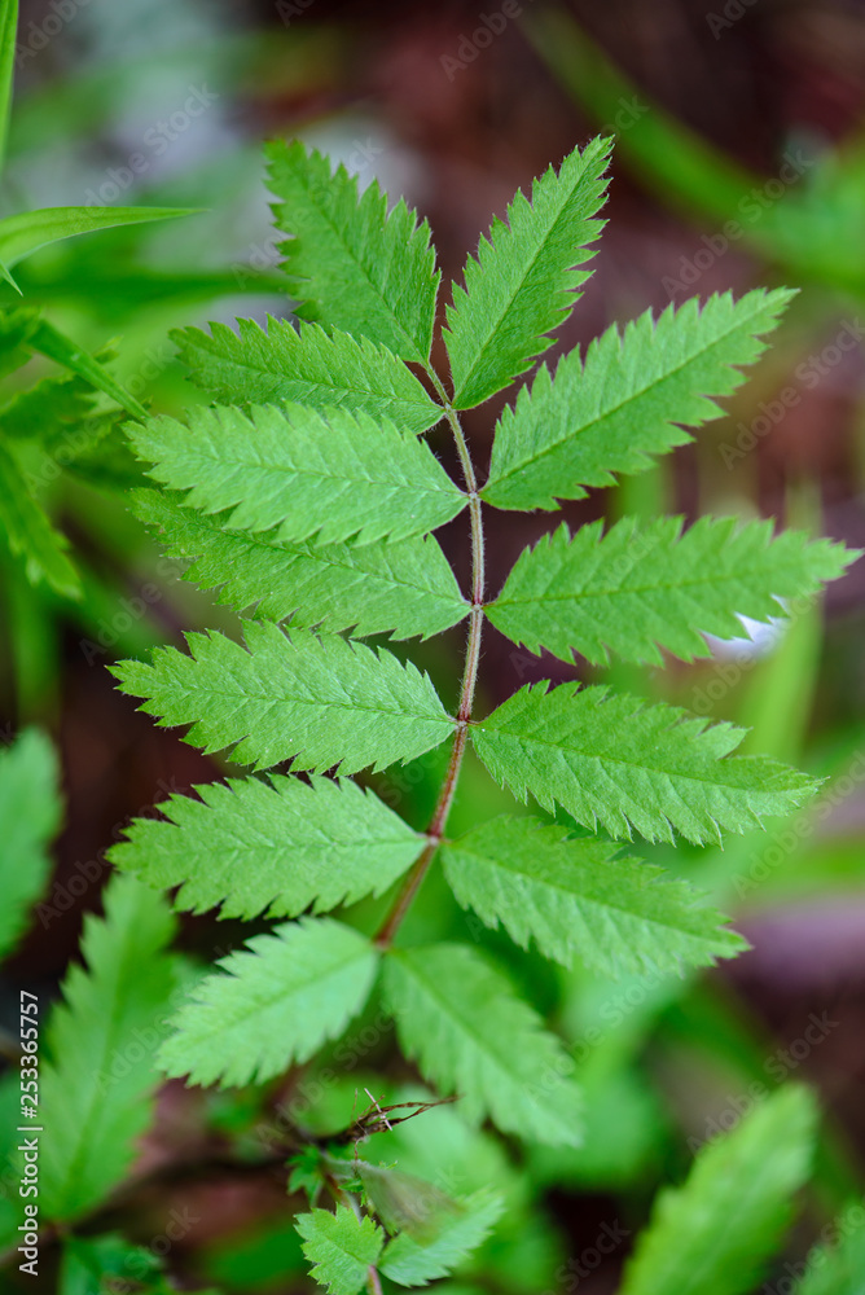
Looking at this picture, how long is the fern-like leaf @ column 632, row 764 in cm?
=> 3.6
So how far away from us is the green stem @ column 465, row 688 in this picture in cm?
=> 14.7
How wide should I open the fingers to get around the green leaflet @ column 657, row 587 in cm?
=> 1.4
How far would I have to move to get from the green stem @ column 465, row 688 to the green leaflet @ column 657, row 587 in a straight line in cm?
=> 2.4
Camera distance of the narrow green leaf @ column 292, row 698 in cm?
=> 13.8
